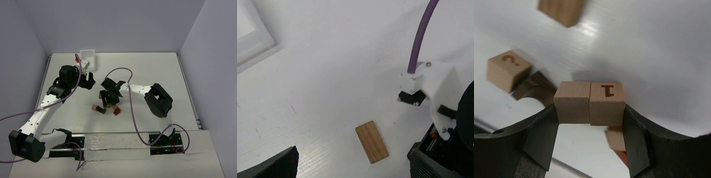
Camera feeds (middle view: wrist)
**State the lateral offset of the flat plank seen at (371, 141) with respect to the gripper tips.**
20 mm to the right

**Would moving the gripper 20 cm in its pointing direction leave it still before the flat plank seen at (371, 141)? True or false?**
False

